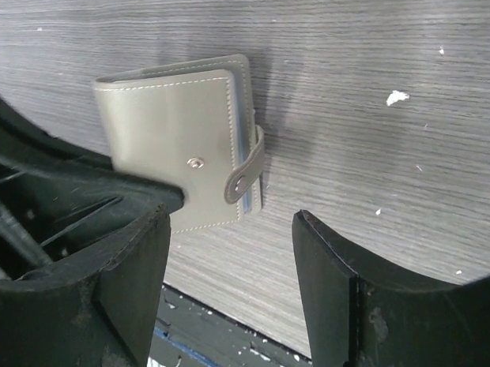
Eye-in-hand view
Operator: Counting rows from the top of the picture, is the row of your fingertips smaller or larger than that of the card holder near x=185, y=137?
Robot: The row number is larger for the fingertips.
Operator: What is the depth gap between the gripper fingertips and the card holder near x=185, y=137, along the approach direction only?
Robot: Still 5 cm.
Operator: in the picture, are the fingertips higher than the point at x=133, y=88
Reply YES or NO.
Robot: NO.
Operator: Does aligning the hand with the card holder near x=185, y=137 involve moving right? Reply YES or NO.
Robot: NO
